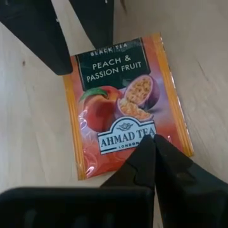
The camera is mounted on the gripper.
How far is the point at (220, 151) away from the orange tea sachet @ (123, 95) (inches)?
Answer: Approximately 2.3 inches.
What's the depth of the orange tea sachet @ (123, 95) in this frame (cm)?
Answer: Approximately 11.8 centimetres.
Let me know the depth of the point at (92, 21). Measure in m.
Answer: Approximately 0.130 metres.
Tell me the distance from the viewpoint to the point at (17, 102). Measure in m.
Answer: Approximately 0.152 metres.
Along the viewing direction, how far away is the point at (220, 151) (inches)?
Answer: Approximately 3.9 inches.
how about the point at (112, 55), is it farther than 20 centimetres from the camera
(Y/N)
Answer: N.
